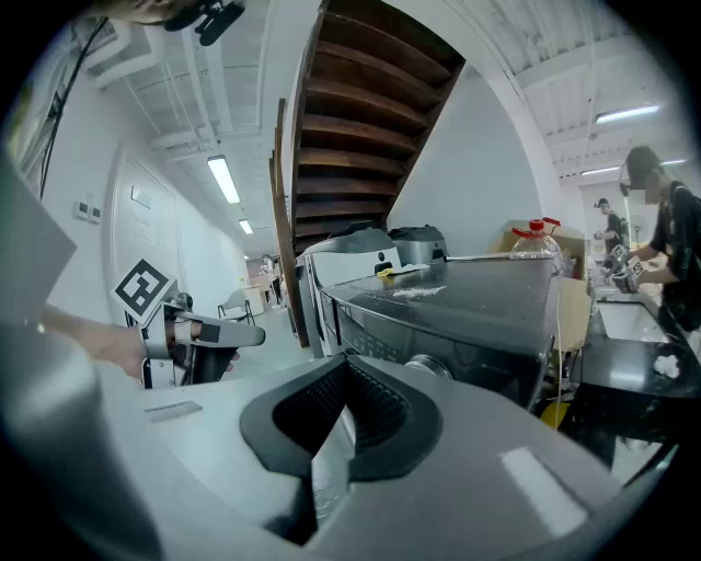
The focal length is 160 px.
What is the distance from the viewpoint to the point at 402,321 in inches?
7.48

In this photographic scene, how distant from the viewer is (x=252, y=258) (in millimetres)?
3635

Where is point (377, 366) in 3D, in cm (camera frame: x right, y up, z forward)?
(1.7, -5.2, 9.0)

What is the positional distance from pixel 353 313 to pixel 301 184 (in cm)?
136.8

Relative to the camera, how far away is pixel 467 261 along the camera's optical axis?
0.598 metres

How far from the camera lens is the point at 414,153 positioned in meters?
1.334

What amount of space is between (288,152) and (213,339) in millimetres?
1567

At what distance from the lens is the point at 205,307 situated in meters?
1.853

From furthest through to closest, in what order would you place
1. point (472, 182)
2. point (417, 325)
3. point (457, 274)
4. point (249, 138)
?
1. point (249, 138)
2. point (472, 182)
3. point (457, 274)
4. point (417, 325)

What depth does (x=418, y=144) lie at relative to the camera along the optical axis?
1.250 m

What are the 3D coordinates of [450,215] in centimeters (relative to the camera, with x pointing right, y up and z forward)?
(86.7, 53.9, 124.0)

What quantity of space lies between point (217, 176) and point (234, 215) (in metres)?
1.924

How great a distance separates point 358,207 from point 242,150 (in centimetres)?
158.1

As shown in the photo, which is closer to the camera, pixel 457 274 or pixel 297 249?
pixel 457 274

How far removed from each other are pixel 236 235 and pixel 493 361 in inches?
184.56

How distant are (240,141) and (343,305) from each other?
2.205 meters

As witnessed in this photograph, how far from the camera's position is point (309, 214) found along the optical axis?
1542 mm

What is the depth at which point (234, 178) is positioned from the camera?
1.925 m

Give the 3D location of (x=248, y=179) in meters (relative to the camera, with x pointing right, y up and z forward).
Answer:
(-1.527, 1.499, 2.059)

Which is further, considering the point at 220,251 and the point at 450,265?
the point at 220,251

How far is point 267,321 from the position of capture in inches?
114.44

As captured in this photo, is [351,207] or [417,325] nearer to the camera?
[417,325]

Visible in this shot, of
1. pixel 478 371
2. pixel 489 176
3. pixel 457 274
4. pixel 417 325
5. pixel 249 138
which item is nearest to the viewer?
pixel 478 371
